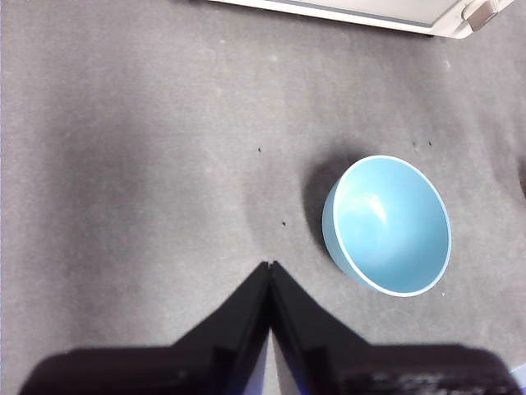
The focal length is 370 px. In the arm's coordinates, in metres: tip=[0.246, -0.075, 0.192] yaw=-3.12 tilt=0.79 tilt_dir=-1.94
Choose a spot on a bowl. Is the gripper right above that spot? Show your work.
Bowl: pixel (388, 224)
Spot straight below the gripper: (185, 317)
Gap right in the picture ≈ 0.189 m
Gap up in the picture ≈ 0.090 m
Picture right, in the arm's axes = (cos(yaw), sin(yaw)) = (cos(-3.12), sin(-3.12)) = (-1.000, -0.022)
Picture up, in the arm's axes = (-sin(yaw), cos(yaw)) = (0.022, -1.000)
Move = gap right × picture right + gap up × picture up = 0.189 × (-1.000, -0.022) + 0.090 × (0.022, -1.000) = (-0.187, -0.094) m
Goal = tip + move = (0.246, -0.075) + (-0.187, -0.094) = (0.059, -0.169) m
Distance to move = √((-0.187)² + (-0.094)²) = 0.209 m
Lined up (within 0.02 m)? 0.209 ≥ 0.02, so no
